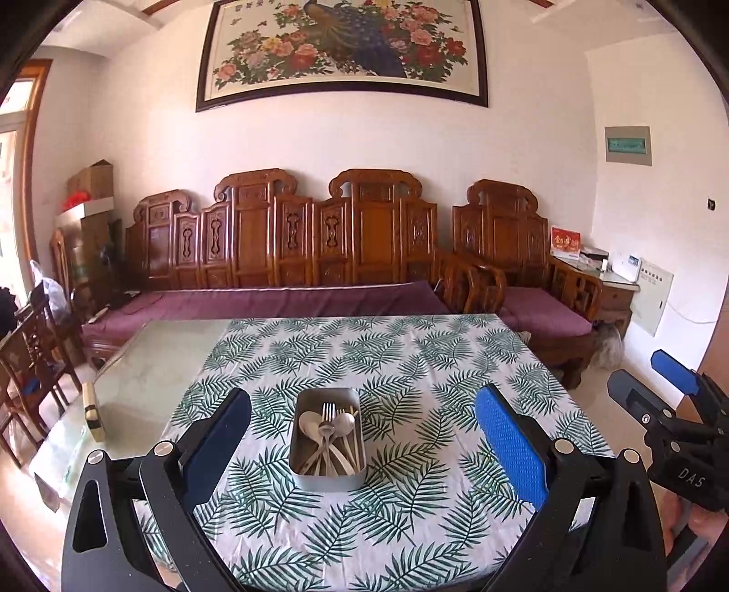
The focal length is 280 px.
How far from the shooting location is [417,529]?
312mm

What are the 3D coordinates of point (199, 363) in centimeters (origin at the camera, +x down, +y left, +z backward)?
(14.6, 45.2, -66.8)

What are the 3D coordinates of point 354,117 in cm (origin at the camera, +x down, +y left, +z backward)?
(-107.1, 5.4, -129.1)

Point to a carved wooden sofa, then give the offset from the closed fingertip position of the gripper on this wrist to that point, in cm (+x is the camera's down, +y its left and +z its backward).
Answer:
[318,255], offset (-33.1, 24.6, -136.3)

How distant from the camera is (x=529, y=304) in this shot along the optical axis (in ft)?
4.161

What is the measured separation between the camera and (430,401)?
1.884 ft

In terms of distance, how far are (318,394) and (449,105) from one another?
164.8 centimetres

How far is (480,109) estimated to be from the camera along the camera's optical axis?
1260 millimetres

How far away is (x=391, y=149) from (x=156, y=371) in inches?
59.37

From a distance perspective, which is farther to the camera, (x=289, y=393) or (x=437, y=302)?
(x=437, y=302)

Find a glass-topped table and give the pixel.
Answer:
(150,360)

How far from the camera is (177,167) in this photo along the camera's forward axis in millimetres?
1312

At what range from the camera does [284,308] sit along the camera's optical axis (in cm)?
124.6

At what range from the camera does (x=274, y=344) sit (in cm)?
77.5

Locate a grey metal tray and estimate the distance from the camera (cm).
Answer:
[352, 481], 36.6 cm

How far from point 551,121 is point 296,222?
1852 millimetres

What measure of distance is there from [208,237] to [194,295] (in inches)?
14.07

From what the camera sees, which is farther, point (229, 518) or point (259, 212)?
point (259, 212)

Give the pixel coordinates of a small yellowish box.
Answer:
(93, 412)

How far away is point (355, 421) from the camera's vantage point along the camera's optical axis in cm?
51.9

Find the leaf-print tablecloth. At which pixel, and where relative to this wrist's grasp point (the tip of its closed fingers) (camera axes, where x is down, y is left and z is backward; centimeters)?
(410, 355), offset (8.7, -12.4, -60.2)

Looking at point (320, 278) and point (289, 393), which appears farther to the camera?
point (320, 278)
